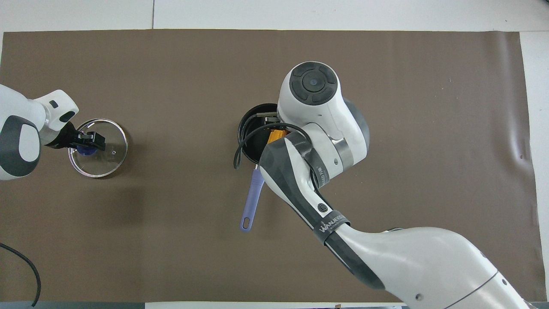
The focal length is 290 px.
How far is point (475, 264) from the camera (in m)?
0.326
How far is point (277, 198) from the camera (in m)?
0.846
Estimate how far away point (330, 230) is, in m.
0.386
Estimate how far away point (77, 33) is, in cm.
89.8
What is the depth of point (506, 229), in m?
0.841
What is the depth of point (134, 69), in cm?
88.3
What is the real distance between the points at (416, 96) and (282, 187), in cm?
64.9
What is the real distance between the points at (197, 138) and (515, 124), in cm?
93.5
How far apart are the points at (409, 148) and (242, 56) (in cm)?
56.3
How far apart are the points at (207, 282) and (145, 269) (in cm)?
17.4
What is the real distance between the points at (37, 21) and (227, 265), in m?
0.951
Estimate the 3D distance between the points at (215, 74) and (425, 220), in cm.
74.5
